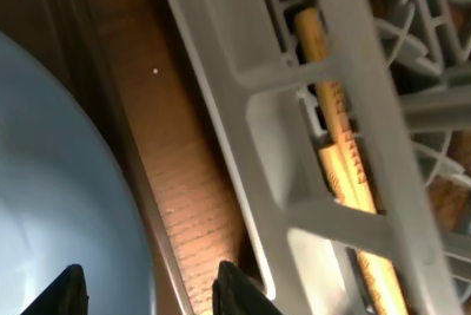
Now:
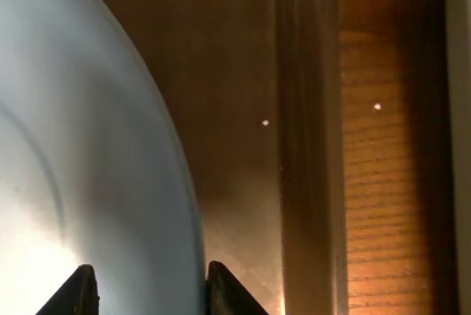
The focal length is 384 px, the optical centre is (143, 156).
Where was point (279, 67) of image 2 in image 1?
[70, 61]
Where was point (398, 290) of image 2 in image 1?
[213, 206]
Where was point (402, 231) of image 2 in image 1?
[201, 161]
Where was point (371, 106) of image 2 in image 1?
[151, 72]
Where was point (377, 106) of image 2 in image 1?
[155, 71]
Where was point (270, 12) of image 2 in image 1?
[49, 19]
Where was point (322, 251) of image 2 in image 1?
[147, 195]
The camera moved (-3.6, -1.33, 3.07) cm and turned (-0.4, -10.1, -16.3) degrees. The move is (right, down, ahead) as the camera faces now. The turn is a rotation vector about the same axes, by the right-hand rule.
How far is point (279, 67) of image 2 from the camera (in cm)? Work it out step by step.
In image 1: (70, 61)
Lens distortion: small
Without the rotation = (70, 61) rotated by (0.4, 10.1, 16.3) degrees = (167, 52)
Shift in x = 167 − 279 = -112 px
Pixels from centre = 167 − 143 = 24 px
Depth = (focal length × move right − pixels from centre × move ahead) / shift = (384 × (-3.6) − 24 × 3.07) / (-112) = (-1382.4 − 73.68) / (-112) = -1456.08 / (-112) = 13.0 cm
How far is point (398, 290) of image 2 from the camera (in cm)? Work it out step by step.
In image 1: (213, 206)
Lens distortion: small
Without the rotation = (213, 206) rotated by (0.4, 10.1, 16.3) degrees = (267, 234)
Shift in x = 267 − 398 = -131 px
Pixels from centre = 267 − 143 = 124 px
Depth = (focal length × move right − pixels from centre × move ahead) / shift = (384 × (-3.6) − 124 × 3.07) / (-131) = (-1382.4 − 380.68) / (-131) = -1763.08 / (-131) = 13.5 cm
